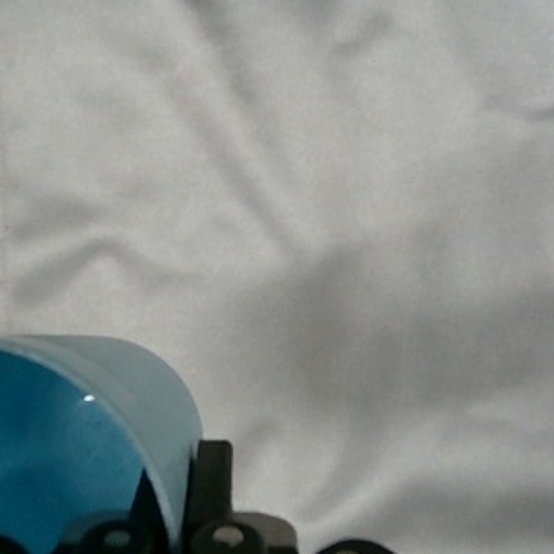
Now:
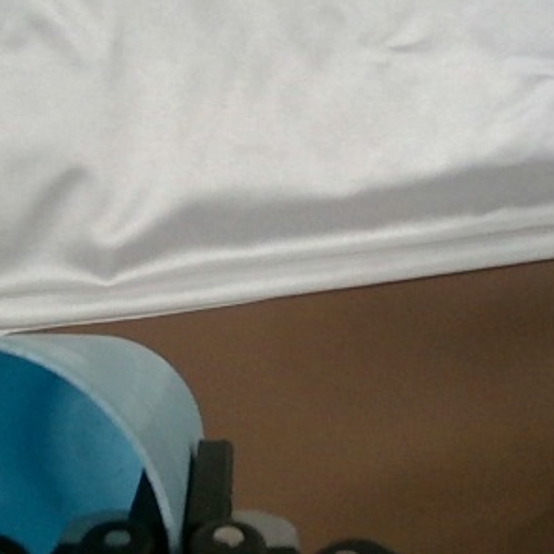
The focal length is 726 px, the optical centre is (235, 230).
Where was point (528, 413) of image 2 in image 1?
out of view
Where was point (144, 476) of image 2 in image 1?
on the gripper
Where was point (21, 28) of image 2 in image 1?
[201, 229]
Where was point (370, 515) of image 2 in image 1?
out of view
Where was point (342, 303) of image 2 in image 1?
out of view
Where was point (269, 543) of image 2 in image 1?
on the gripper
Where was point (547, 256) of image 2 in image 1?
out of view
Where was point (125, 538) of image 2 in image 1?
on the gripper
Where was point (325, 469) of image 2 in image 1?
out of view
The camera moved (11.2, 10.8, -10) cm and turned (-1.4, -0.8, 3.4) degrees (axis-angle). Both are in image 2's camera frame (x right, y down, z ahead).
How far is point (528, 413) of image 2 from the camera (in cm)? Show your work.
Match in image 1: out of view, so can't triangulate
Depth by eye ≈ 40.2 cm
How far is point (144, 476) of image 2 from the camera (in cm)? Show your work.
Match in image 1: it moves with the camera, so can't triangulate
Depth by eye ≈ 13.9 cm
